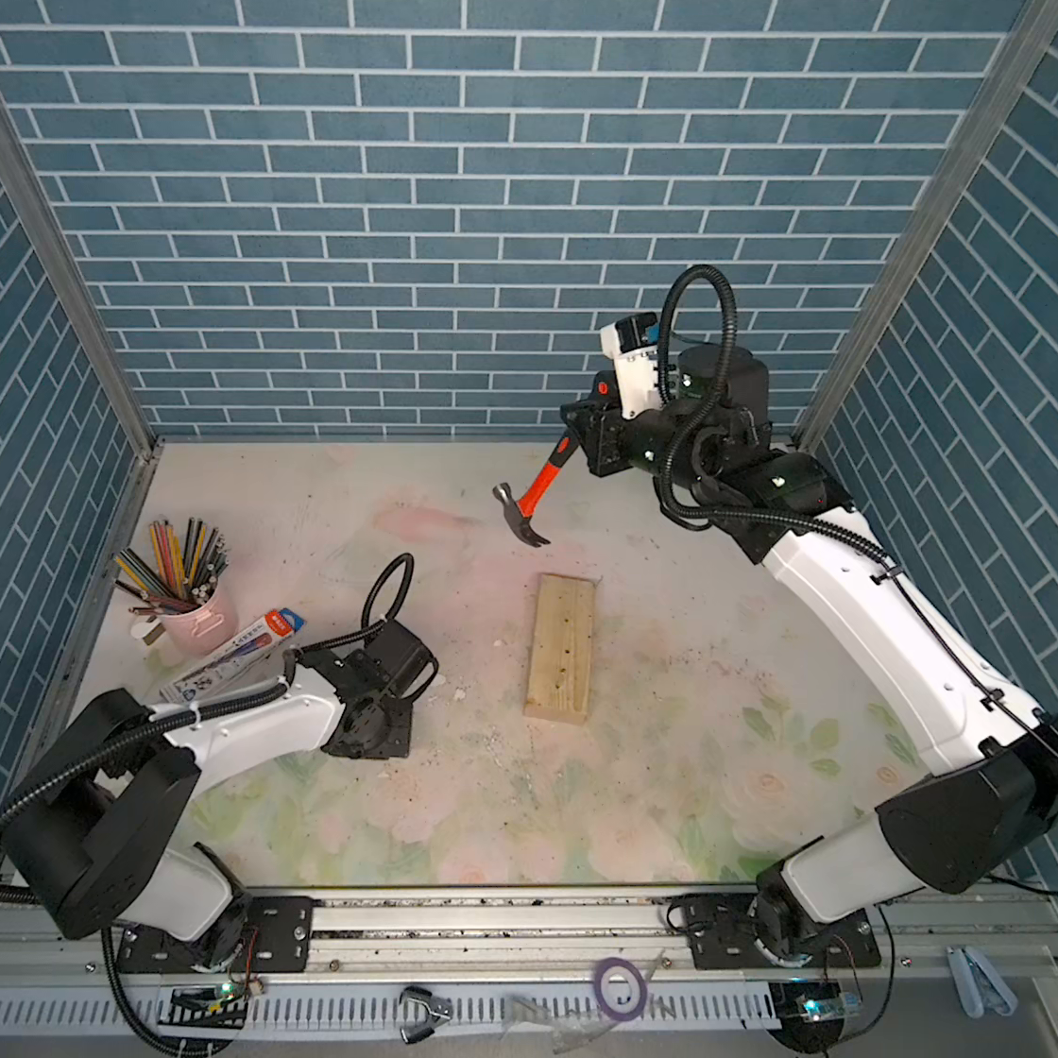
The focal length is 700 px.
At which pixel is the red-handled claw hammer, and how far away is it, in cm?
(517, 512), 86.3 cm
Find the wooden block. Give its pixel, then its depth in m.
(558, 687), 0.898 m
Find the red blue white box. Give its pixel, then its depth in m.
(275, 627), 0.984 m
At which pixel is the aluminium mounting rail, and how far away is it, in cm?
(461, 977), 73.1 cm
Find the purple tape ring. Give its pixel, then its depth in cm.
(600, 971), 72.9 cm
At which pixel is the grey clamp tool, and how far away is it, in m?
(980, 988), 0.711 m
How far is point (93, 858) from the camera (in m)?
0.429
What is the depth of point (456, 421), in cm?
125.1
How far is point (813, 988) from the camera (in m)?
0.740
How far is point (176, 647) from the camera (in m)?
0.962
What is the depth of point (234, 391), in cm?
118.6
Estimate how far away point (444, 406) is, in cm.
122.4
